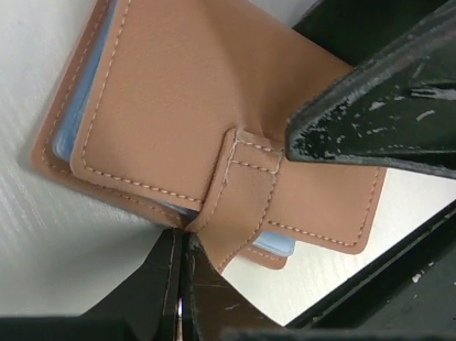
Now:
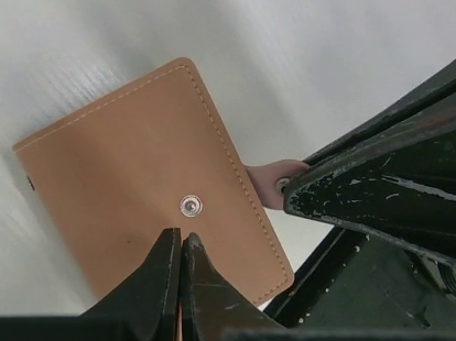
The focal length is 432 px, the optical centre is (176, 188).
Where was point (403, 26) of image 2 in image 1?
out of view
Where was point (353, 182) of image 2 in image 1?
moved
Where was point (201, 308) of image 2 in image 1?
on the gripper
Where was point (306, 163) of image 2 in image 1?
moved
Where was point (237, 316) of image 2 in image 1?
on the gripper
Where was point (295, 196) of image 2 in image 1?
moved
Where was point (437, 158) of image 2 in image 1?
moved
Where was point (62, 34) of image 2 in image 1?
out of view
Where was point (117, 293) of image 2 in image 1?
on the gripper
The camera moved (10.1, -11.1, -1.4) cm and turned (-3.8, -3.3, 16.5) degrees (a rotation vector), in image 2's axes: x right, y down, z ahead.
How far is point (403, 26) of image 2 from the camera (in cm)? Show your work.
Same point in image 1: out of view, so can't triangulate
Estimated depth: about 26.5 cm
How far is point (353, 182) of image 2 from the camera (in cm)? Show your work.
Same point in image 1: it moved, so can't triangulate
Estimated depth: about 14.2 cm
